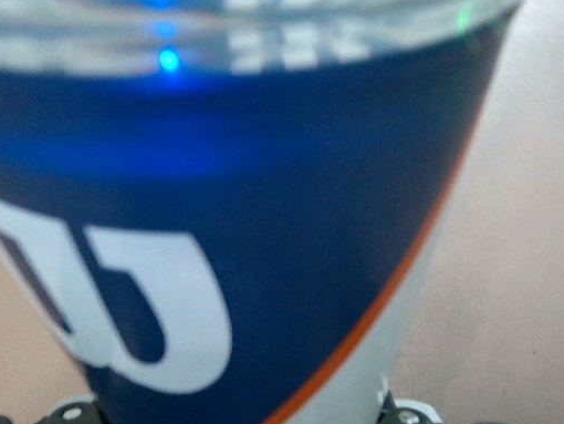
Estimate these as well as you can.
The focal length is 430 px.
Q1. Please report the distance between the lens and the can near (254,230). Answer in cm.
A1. The depth is 5.6 cm.

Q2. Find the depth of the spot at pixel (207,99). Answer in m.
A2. Looks like 0.065 m.

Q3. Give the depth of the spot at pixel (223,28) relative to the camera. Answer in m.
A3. Looks like 0.083 m.

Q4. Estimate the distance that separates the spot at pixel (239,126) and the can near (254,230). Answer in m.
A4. Somewhere around 0.017 m.

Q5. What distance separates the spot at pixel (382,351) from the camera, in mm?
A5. About 126 mm.

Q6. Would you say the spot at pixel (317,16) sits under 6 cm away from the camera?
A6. nope

